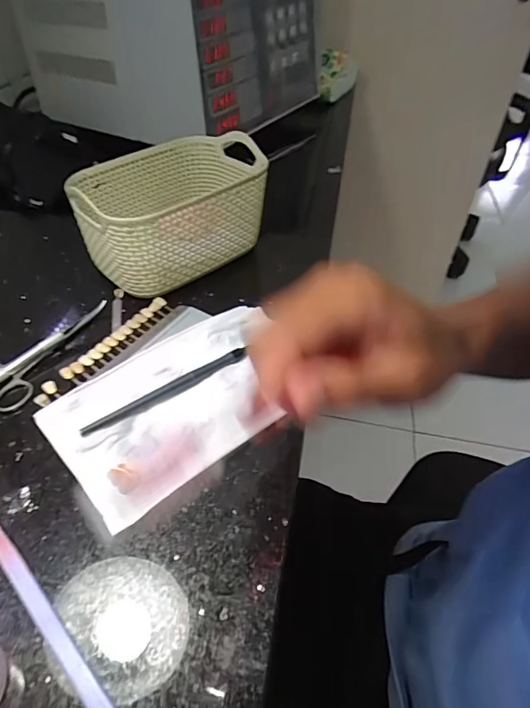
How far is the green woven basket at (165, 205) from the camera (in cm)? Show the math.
Opposite edges: (77, 226), (268, 162)
True size: about 18.9 cm
Size in pixels = sqrt((268 - 77)^2 + (226 - 162)^2) = 201 px
Focal length: about 450 px
Distance = focal length * true size / size in pixels = 450 * 18.9 / 201 = 42.3 cm
